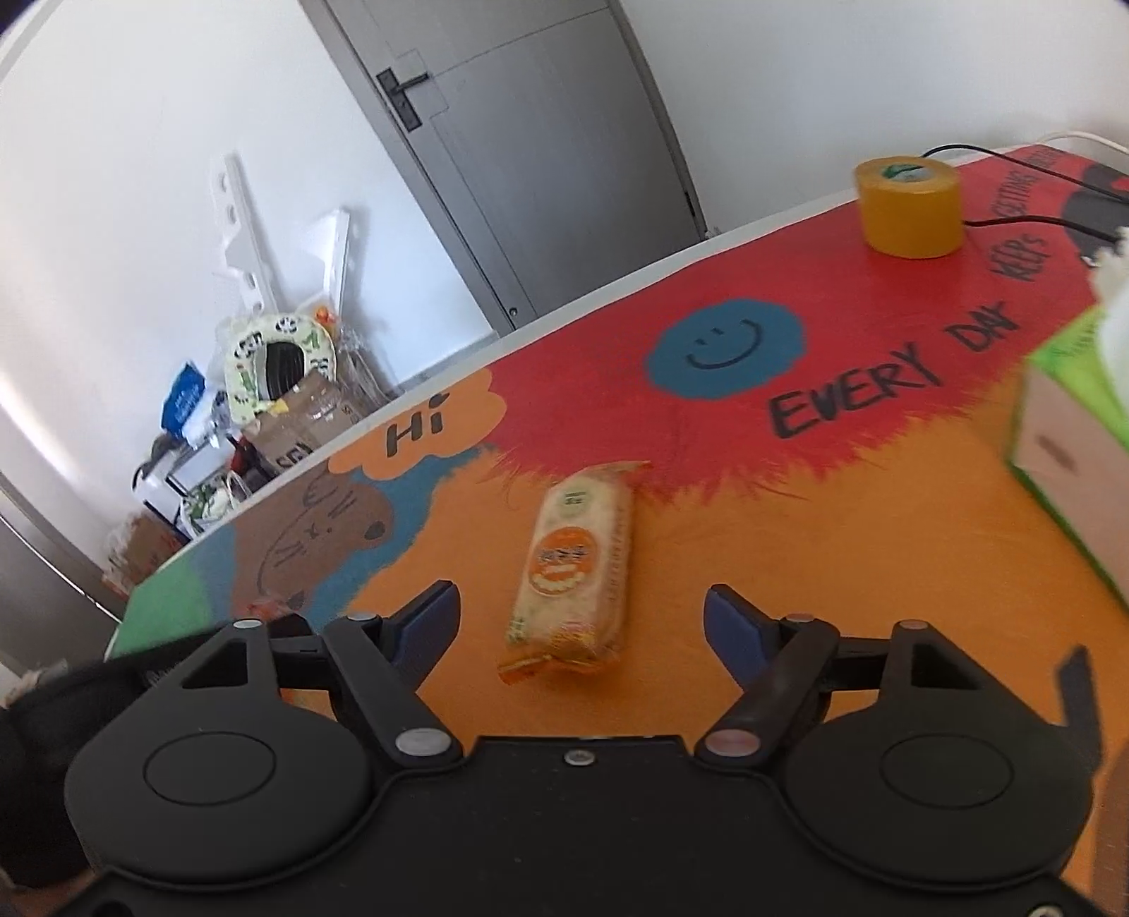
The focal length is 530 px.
Operator: Is the small orange packet near <566, 622>'s pixel column index in the image higher than the yellow tape roll's?
Robot: No.
Operator: Moving the yellow tape roll the greatest distance sideways to touch a side border, which border, left or right, would it touch?
Robot: Left.
Operator: If the image is revealed gradually from the bottom up, which of the yellow tape roll or the small orange packet near <566, 622> appears last?
Robot: The yellow tape roll.
